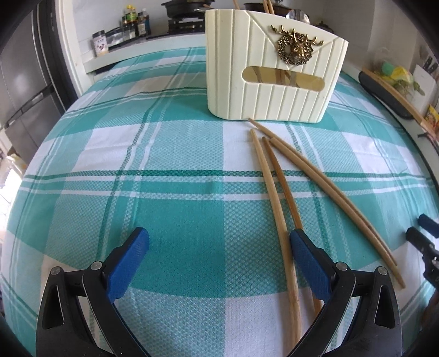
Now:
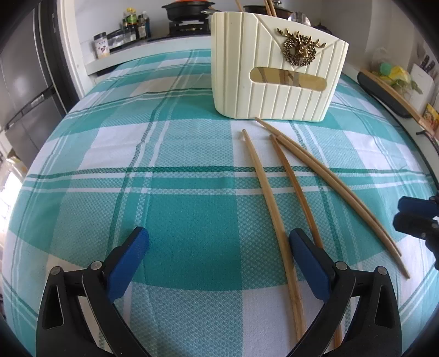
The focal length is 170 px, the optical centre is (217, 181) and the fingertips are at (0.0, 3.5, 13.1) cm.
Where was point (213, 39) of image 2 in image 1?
[206, 37]
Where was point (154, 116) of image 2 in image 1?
[146, 117]
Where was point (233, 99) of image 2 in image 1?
[225, 100]
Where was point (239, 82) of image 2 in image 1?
[232, 82]
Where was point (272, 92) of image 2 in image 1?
[266, 92]
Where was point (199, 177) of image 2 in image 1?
[187, 181]
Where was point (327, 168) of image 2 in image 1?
[322, 172]
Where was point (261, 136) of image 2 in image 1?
[254, 138]
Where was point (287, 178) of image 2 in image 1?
[278, 183]
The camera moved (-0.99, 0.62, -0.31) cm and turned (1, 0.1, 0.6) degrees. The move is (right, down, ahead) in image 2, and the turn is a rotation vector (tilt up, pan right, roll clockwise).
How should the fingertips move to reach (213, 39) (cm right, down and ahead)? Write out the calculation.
In image 1: (206, 37)
Lens distortion: too large to triangulate
Depth: about 13.9 cm
Right of the camera: about -0.4 cm
Down from the camera: about -15.8 cm
From the fingertips = (right, down, depth) - fingertips = (-0.4, -15.8, 13.9) - (0.0, 3.5, 13.1) = (-0.4, -19.3, 0.8) cm
Between the fingers? no
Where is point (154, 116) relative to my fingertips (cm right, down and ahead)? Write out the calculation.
In image 1: (146, 117)
Lens distortion: too large to triangulate
Depth: about 19.8 cm
Right of the camera: about -8.2 cm
Down from the camera: about -8.5 cm
From the fingertips = (right, down, depth) - fingertips = (-8.2, -8.5, 19.8) - (0.0, 3.5, 13.1) = (-8.2, -12.0, 6.7) cm
Between the fingers? no
